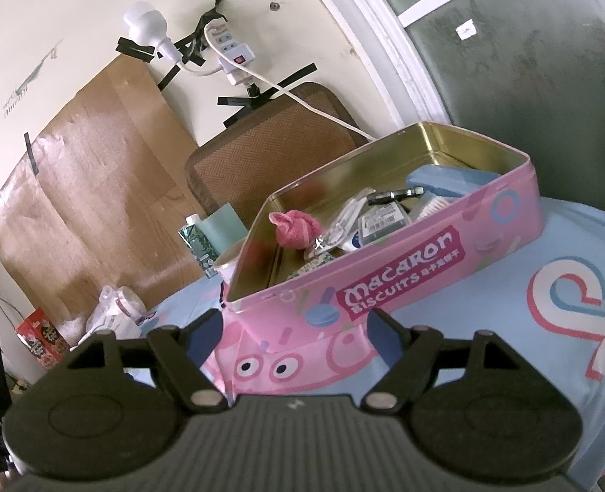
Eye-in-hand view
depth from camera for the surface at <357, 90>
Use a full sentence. The surface at <357, 90> has a depth from the camera of 56.0 centimeters.
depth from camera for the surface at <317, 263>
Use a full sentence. The surface at <317, 263> has a depth from the camera of 28.9 centimeters.
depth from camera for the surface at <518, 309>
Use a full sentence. The surface at <518, 309> has a depth from the camera of 14.9 centimeters.
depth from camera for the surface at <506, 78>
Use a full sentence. The surface at <506, 78> has a depth from the camera of 25.9 centimeters.
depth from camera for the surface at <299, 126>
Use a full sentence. The surface at <299, 126> has a depth from the camera of 54.7 centimeters.
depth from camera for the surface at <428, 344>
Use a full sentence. The surface at <428, 344> has a depth from the camera of 7.9 centimeters.
